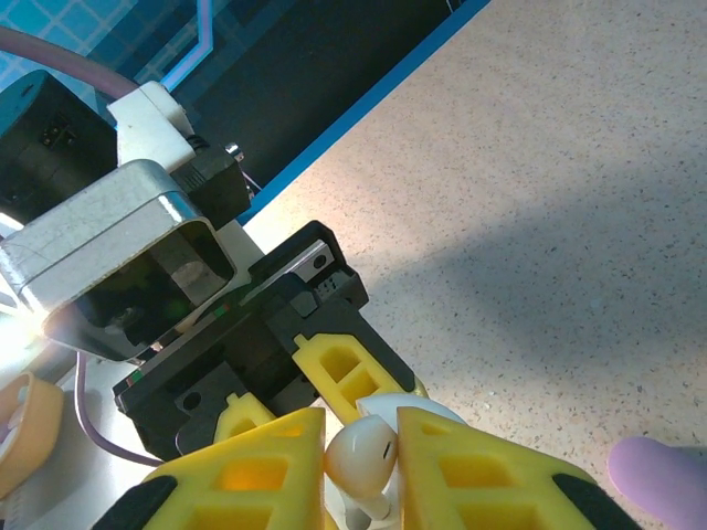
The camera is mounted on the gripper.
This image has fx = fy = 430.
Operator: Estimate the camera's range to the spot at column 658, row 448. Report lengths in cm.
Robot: Estimated at 25.8 cm.
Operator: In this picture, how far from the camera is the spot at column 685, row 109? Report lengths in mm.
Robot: Depth: 387 mm.
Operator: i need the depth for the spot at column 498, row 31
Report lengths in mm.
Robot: Its depth is about 594 mm.
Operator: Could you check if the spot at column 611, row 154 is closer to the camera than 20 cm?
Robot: No.
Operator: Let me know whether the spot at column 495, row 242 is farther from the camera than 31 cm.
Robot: Yes.
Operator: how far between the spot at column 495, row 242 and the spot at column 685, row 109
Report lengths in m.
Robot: 0.203 m or so.
